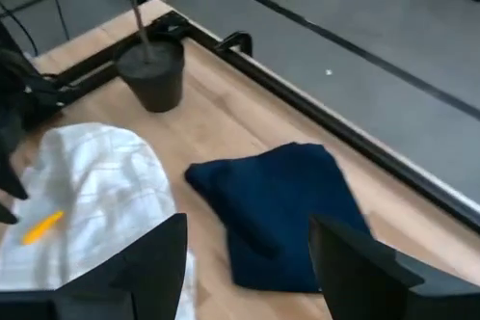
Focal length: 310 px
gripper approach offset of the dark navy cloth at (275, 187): 13 in
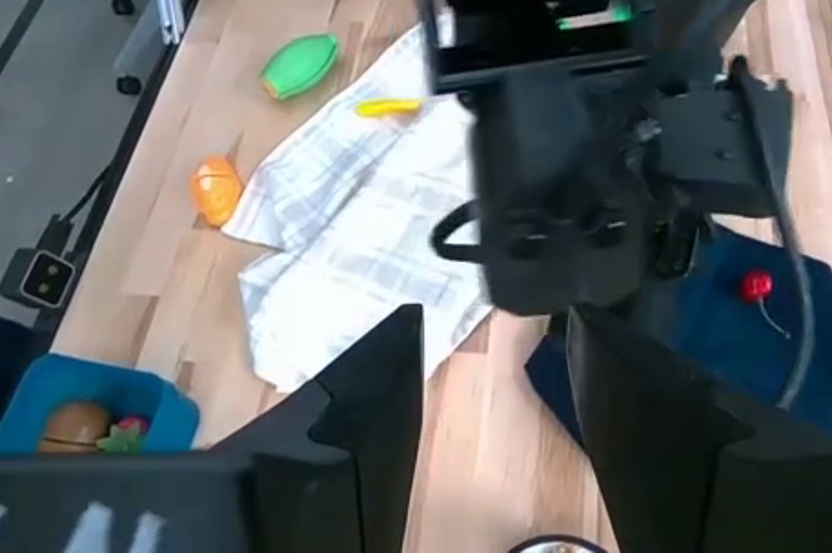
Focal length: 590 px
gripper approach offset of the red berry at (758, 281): 12 in
